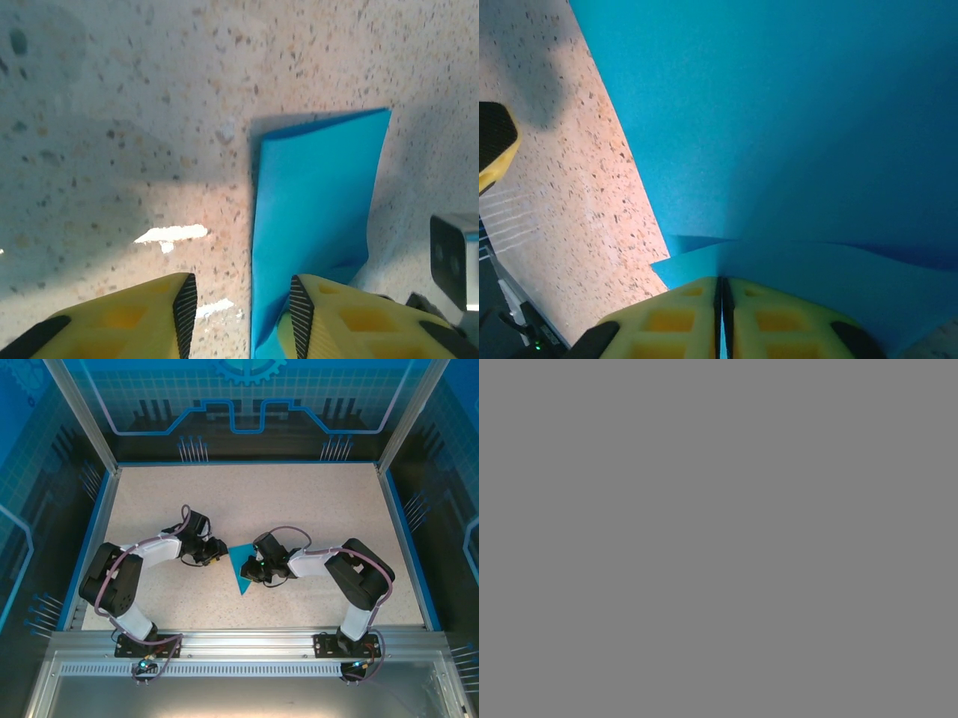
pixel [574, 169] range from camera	14.7cm
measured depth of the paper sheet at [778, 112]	6.2cm
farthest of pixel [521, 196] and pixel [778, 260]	pixel [521, 196]
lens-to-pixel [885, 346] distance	6.1cm
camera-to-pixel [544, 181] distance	18.6cm
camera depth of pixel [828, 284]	6.6cm
